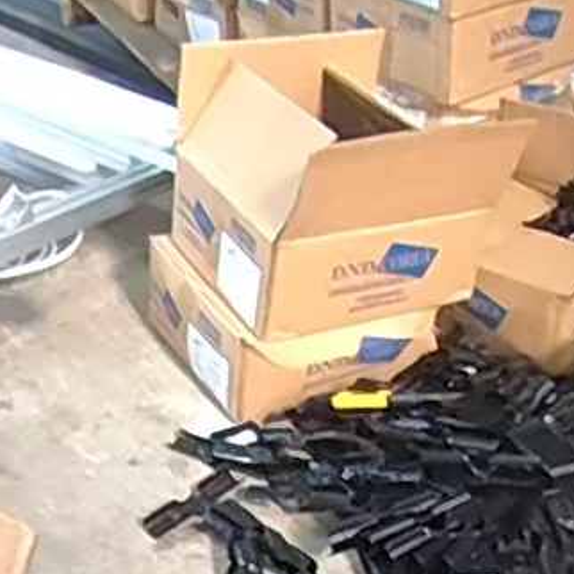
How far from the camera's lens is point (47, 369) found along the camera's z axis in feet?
4.49

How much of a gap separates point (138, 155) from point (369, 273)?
50.7cm

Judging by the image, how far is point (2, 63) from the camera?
189.4 cm

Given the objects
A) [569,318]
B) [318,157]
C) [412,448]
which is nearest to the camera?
[318,157]

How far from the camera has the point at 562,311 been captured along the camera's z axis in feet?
4.50

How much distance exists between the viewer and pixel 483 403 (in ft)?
4.04

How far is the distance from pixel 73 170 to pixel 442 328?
25.73 inches

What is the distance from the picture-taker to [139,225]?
174.4 centimetres

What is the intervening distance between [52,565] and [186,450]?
22.0 centimetres

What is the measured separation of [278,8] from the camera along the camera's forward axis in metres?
1.76

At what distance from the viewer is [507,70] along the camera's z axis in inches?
60.68

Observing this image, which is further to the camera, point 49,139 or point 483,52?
point 49,139

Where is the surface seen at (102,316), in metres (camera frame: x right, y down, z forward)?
(-0.262, 0.042, 1.501)

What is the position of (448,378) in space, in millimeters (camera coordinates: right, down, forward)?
(205, 117, 1355)

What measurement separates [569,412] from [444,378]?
0.17 m

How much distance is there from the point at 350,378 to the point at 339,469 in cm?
16.1

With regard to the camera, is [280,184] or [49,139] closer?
[280,184]

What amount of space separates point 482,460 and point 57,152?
912 millimetres

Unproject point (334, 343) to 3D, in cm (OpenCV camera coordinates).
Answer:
(5.7, 6.8, 129.0)

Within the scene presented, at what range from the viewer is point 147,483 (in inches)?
47.53

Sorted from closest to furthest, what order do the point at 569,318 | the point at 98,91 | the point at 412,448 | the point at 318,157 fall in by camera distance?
1. the point at 318,157
2. the point at 412,448
3. the point at 569,318
4. the point at 98,91

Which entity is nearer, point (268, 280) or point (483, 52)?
point (268, 280)

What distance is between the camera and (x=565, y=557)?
109.5 cm
